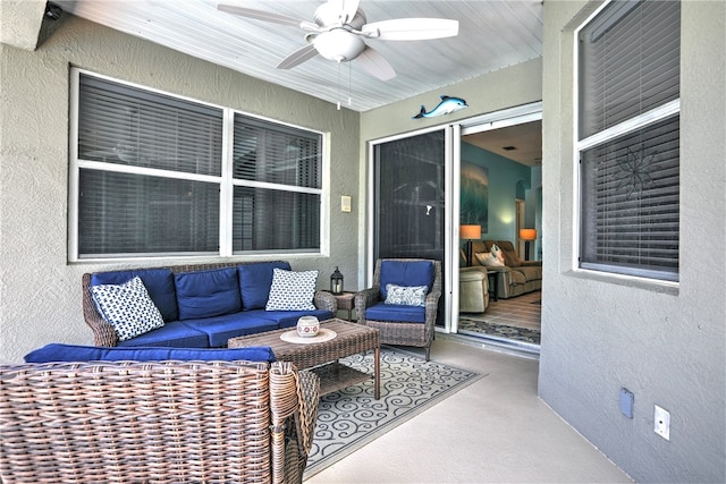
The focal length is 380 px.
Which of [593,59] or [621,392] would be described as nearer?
[621,392]

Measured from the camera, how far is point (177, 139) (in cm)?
370

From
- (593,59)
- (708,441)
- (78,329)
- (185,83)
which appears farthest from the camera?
(185,83)

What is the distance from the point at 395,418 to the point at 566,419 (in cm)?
110

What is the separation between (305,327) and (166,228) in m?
1.97

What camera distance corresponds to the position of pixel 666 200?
182 centimetres

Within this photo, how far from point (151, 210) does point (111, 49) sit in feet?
4.52

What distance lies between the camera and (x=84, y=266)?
3.07 meters

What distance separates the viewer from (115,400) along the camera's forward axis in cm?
102

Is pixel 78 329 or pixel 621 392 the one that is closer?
pixel 621 392

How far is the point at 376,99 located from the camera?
15.7 feet

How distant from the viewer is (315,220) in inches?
191

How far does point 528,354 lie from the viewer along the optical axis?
3.74 meters

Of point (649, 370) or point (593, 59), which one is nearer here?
point (649, 370)

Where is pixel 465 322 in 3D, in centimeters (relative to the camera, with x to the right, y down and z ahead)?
(135, 106, 498)

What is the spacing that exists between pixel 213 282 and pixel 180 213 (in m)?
0.78

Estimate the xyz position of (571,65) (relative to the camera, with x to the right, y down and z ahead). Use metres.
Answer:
(1.40, -1.19, 2.56)

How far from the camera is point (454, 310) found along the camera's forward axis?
4406 mm

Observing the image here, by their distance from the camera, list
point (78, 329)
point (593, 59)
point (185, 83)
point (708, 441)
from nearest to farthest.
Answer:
point (708, 441) → point (593, 59) → point (78, 329) → point (185, 83)

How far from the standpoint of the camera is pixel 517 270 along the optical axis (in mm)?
7070

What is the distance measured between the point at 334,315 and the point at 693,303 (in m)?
2.81

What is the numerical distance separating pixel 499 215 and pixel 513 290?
2077mm

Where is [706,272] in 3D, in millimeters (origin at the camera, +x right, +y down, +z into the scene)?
(1307, 117, 1445)
